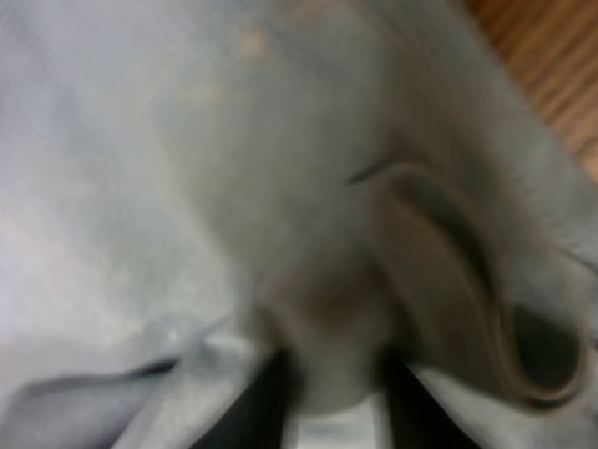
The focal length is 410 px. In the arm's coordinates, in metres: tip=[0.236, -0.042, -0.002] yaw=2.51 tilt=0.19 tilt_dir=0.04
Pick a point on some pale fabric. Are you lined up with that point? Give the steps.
Pale fabric: at (351, 287)
Going straight down, the gripper lands at: (337, 357)
Gap right in the picture ≈ 0.003 m
Gap up in the picture ≈ 0.020 m
Picture right, in the arm's axes = (cos(yaw), sin(yaw)) = (cos(2.51), sin(2.51)) = (-0.807, 0.590)
Picture up, in the arm's axes = (-sin(yaw), cos(yaw)) = (-0.590, -0.807)
Move = gap right × picture right + gap up × picture up = 0.003 × (-0.807, 0.590) + 0.020 × (-0.590, -0.807) = (-0.014, -0.014) m
Goal = tip + move = (0.236, -0.042) + (-0.014, -0.014) = (0.222, -0.056) m
Distance to move = √((-0.014)² + (-0.014)²) = 0.01980 m
Lined up (within 0.02 m)? 0.01980 < 0.02, so yes
